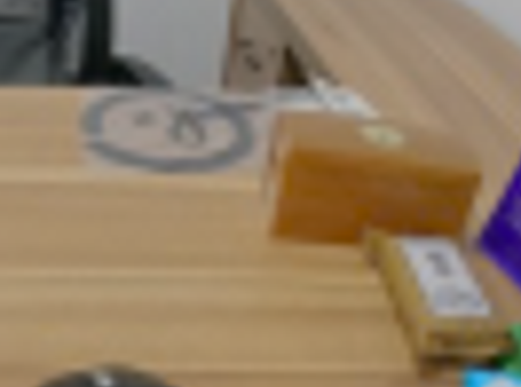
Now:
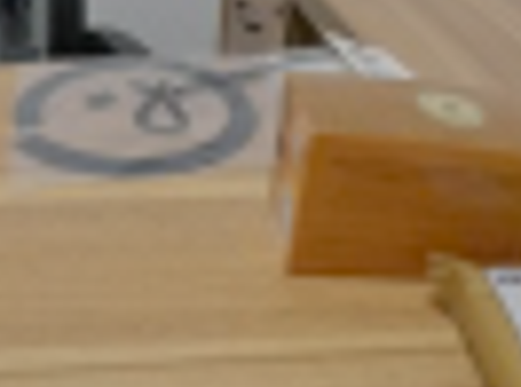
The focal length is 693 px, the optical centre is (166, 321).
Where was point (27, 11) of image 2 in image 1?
[66, 39]
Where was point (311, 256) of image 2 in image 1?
[287, 226]
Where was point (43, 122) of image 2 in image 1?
[103, 131]
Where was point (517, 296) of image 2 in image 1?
[416, 253]
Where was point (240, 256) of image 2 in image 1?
[240, 225]
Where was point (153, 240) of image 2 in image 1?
[184, 212]
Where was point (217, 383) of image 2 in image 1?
[225, 293]
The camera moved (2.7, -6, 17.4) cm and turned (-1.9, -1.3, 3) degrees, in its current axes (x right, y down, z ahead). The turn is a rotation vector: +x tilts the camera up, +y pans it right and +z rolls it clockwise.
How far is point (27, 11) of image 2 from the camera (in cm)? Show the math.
Same point in image 1: (66, 39)
Lens distortion: too large to triangulate
Estimated depth ≈ 85.3 cm
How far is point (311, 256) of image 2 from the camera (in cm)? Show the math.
Same point in image 1: (287, 226)
Lens distortion: small
Corrected for the turn = (287, 226) rotated by (1.9, 1.3, -3) degrees = (298, 195)
Shift in y = 195 − 256 = -61 px
Pixels from centre = 195 − 321 = -126 px
Depth = (focal length × move down − pixels from centre × move ahead) ÷ shift = (693 × (-6) − (-126) × 17.4) ÷ (-61) = (-4158 − (-2192.4)) ÷ (-61) = -1965.6 ÷ (-61) = 32.2 cm
